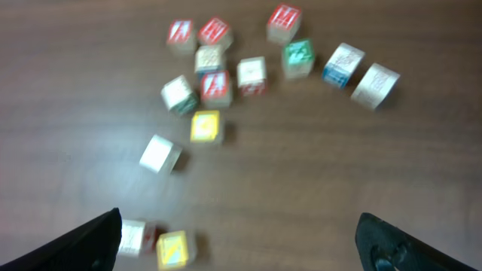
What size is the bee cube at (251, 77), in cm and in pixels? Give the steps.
Actual span ≈ 4.4 cm
Endpoints: (250, 58), (253, 94)
Span in the image = √((253 − 250)² + (94 − 58)²) = 36 px
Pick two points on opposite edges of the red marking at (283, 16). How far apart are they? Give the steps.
Actual span ≈ 3.0 cm
Endpoints: (273, 13), (296, 20)
Span in the image = √((296 − 273)² + (20 − 13)²) = 24 px
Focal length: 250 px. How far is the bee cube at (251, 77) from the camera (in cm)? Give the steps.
Distance from the camera = focal length × actual span ÷ span in the image = 250 × 4.4 ÷ 36 = 30.6 cm
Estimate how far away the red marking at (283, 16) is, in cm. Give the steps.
Distance from the camera = focal length × actual span ÷ span in the image = 250 × 3.0 ÷ 24 = 31.2 cm
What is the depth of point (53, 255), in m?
0.06
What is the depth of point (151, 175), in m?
0.31
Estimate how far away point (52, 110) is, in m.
0.36
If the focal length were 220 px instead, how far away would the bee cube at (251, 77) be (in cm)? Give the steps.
Distance from the camera = focal length × actual span ÷ span in the image = 220 × 4.4 ÷ 36 = 26.9 cm
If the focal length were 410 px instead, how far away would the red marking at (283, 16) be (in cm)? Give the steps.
Distance from the camera = focal length × actual span ÷ span in the image = 410 × 3.0 ÷ 24 = 51.2 cm
